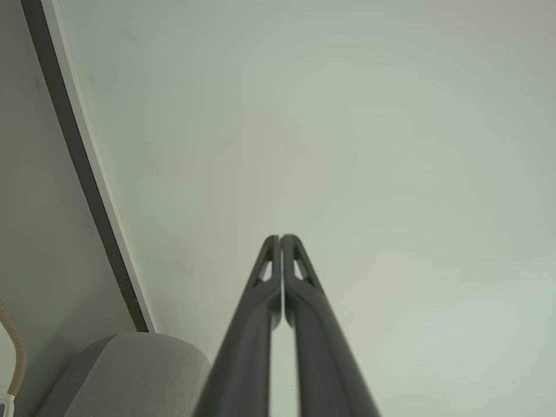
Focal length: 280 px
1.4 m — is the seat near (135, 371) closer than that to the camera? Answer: Yes.
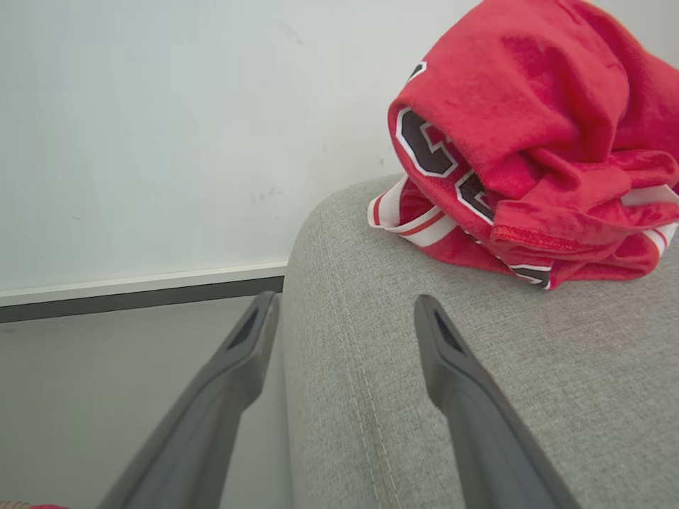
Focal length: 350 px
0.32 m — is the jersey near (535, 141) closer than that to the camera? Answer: Yes.
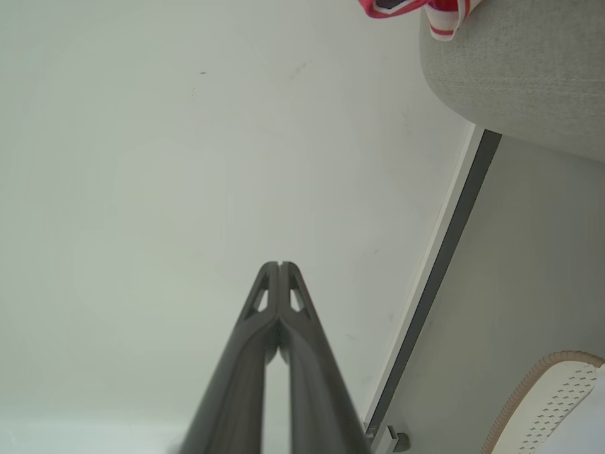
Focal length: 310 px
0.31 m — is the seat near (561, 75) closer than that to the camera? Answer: Yes.
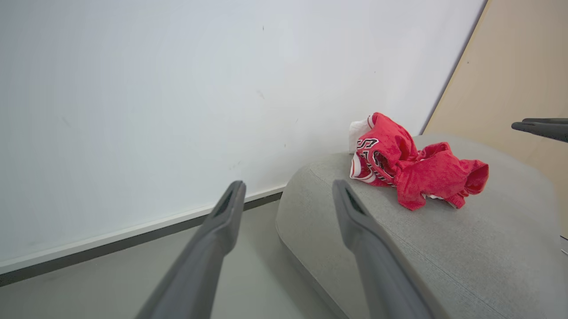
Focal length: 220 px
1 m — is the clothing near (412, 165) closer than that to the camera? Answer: Yes.
